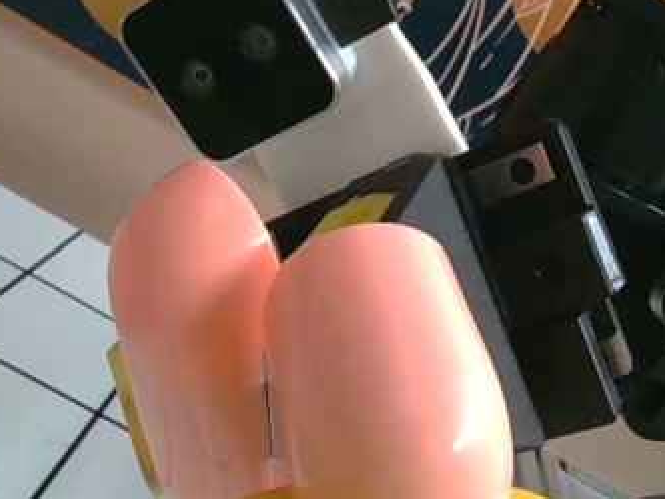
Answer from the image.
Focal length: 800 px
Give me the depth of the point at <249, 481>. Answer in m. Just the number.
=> 0.103
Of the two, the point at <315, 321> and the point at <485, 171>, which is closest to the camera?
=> point at <315, 321>
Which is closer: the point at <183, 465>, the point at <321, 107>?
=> point at <183, 465>
